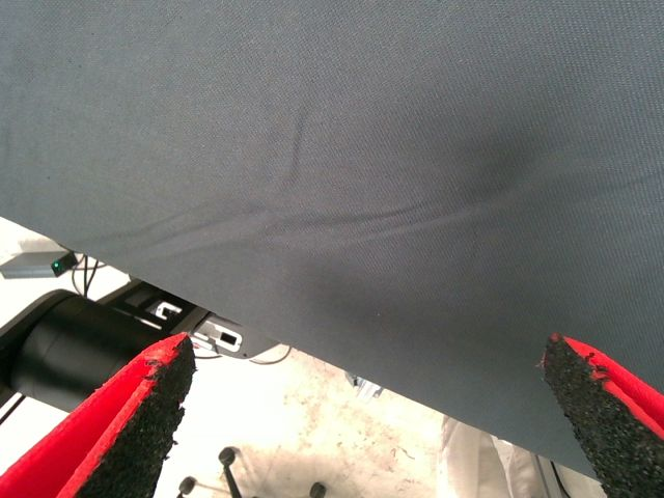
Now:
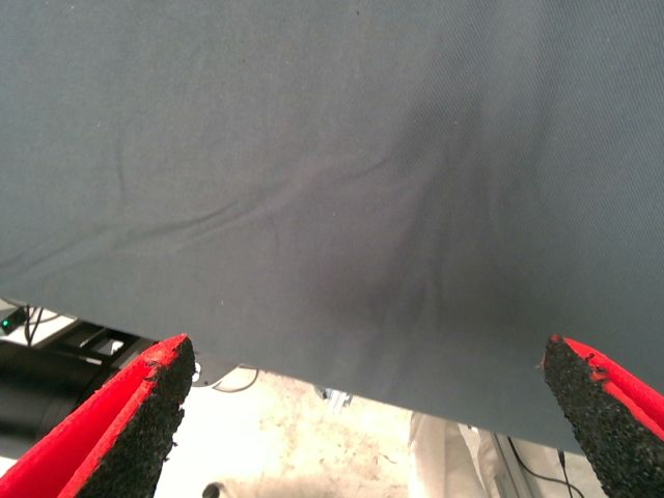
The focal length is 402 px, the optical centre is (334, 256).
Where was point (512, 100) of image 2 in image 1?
out of view
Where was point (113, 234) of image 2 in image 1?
[267, 218]
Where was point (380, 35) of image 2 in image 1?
out of view
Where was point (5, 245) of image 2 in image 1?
[136, 213]
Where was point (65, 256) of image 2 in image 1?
[203, 235]
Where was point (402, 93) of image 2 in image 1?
out of view
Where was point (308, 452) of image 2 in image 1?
[328, 434]
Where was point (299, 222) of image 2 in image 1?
[508, 235]
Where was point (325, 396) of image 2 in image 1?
[355, 383]
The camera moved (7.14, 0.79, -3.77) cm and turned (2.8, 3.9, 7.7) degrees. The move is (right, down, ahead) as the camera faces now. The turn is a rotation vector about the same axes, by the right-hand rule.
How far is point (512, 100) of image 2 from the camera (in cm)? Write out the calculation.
In image 1: out of view, so can't triangulate
Depth ≈ 16.7 cm
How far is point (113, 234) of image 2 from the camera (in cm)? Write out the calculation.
In image 1: (267, 218)
Lens distortion: small
Corrected for the turn = (267, 218) rotated by (-2.8, -3.9, -7.7) degrees = (236, 249)
Disparity in x = 236 - 113 = 123 px
Pixels from centre = 236 - 334 = -98 px
Depth = (focal length × move right - pixels from centre × move ahead) / disparity = (402 × 7.14 - (-98) × (-3.77)) / 123 = (2870.28 - 369.46) / 123 = 2500.82 / 123 = 20.3 cm
